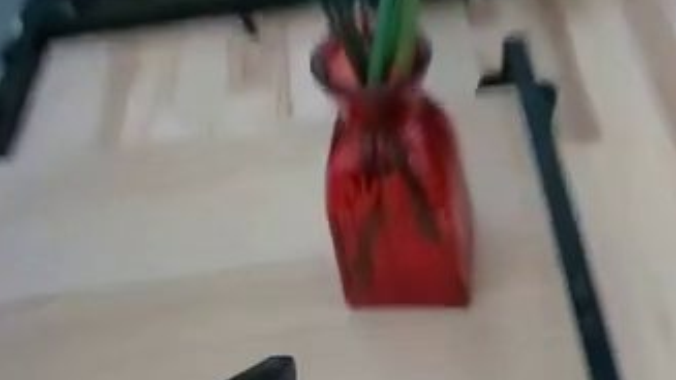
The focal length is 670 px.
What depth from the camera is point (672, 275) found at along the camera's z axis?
1.355ft

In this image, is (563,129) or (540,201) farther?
(563,129)

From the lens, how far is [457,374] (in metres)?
0.25

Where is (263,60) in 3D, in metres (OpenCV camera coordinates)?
(-0.063, -0.114, 0.638)

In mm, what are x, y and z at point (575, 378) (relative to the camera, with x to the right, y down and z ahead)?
(90, 72, 239)

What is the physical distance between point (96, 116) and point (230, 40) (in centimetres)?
13.8

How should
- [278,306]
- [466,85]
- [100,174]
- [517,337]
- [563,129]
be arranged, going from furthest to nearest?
[466,85] → [563,129] → [100,174] → [278,306] → [517,337]

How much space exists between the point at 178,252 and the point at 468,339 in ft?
0.46

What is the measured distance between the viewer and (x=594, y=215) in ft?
1.50

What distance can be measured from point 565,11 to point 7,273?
0.49 metres

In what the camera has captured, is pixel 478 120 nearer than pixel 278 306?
No

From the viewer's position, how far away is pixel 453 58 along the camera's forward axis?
0.59m

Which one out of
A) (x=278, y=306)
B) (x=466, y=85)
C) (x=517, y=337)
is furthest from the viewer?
(x=466, y=85)

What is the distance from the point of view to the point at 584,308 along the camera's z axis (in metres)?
0.22

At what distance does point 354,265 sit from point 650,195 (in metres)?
0.29

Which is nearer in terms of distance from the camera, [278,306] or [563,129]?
[278,306]

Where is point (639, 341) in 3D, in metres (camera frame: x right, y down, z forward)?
(0.189, 0.094, 0.389)

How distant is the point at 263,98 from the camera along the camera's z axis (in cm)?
60.6

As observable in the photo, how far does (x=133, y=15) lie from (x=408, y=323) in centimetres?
52.9

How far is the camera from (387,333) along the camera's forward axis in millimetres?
269

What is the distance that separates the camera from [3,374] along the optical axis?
0.30m

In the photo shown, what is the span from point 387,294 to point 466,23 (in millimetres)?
411

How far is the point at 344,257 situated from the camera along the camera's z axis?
0.861 feet
